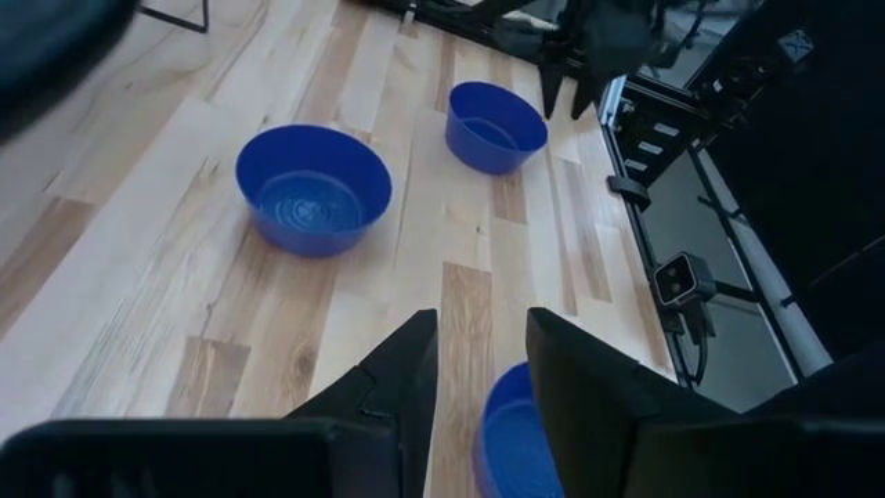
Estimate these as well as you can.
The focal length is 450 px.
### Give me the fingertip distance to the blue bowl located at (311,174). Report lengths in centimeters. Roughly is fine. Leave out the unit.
34

